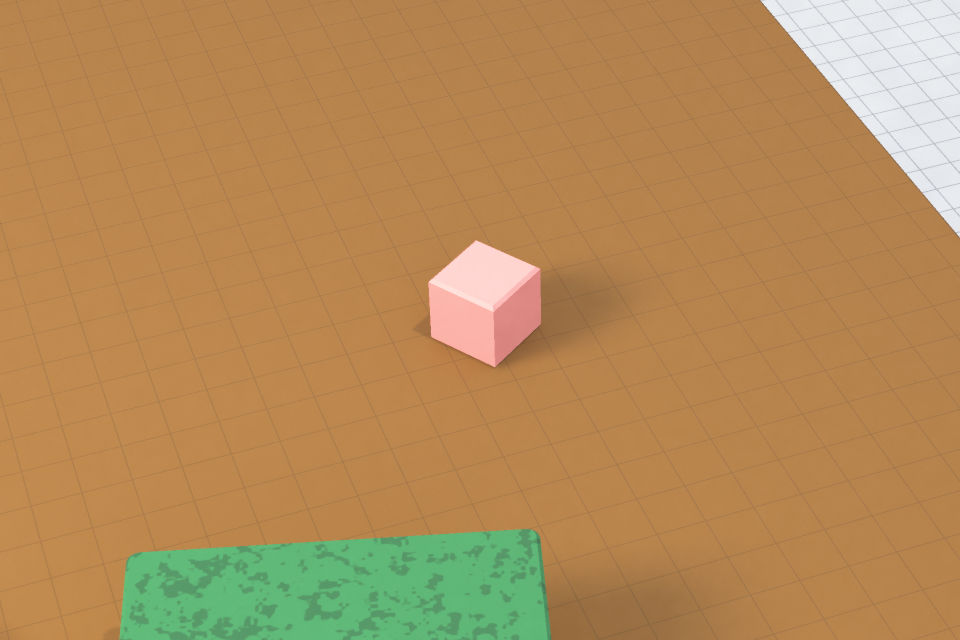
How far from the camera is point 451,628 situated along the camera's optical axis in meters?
0.531

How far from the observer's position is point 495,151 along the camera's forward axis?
73.4 centimetres

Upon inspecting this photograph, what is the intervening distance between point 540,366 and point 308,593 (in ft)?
0.454

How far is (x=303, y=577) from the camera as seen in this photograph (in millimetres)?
544

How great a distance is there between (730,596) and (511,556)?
0.069 m

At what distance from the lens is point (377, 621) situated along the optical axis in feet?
1.748

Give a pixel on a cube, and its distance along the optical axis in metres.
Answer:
(485, 303), 0.638 metres

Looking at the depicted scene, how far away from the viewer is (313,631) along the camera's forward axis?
20.90 inches

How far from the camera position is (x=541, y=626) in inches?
20.88

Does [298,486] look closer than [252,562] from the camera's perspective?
No

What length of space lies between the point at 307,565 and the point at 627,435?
122 mm

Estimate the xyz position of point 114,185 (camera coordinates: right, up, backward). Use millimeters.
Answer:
(-122, 45, -725)

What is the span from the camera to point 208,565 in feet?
1.799

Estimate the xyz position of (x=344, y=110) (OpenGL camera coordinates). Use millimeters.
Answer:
(-47, 73, -754)

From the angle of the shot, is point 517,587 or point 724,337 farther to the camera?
point 724,337

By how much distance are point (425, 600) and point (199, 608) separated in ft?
0.184

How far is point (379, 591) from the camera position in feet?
1.772

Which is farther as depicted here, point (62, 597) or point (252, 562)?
point (62, 597)
